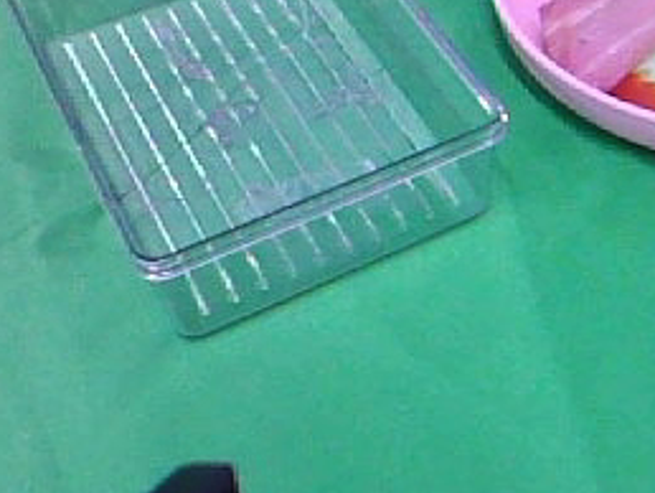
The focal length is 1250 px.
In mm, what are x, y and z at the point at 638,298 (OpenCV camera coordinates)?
(108, 18, 429)

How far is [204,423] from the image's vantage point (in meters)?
0.420

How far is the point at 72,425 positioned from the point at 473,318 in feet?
0.445

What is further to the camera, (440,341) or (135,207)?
(135,207)

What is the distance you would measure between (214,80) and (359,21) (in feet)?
0.210

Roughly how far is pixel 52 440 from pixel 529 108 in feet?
0.708

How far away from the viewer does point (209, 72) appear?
20.63 inches

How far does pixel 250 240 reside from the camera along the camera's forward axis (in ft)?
1.345

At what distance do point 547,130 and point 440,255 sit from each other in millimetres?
74

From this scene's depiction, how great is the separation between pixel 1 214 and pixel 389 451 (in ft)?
0.588

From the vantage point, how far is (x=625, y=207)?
0.456 m

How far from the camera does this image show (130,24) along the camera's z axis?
1.799ft

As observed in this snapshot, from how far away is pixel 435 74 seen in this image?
0.464 metres

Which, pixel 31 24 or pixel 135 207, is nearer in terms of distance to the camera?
pixel 135 207

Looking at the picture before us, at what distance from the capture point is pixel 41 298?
1.509ft

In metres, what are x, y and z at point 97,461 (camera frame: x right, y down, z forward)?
(-0.071, 0.068, 0.416)

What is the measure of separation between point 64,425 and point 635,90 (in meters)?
0.237

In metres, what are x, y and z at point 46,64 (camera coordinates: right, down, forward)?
(-0.101, -0.067, 0.480)

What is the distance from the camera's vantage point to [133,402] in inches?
16.85

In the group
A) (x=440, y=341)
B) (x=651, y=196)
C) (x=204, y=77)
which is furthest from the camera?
(x=204, y=77)

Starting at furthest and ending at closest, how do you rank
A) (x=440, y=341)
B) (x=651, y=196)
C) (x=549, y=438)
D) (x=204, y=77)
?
(x=204, y=77)
(x=651, y=196)
(x=440, y=341)
(x=549, y=438)

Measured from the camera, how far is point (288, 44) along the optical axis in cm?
53.0

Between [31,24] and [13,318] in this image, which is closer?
[13,318]
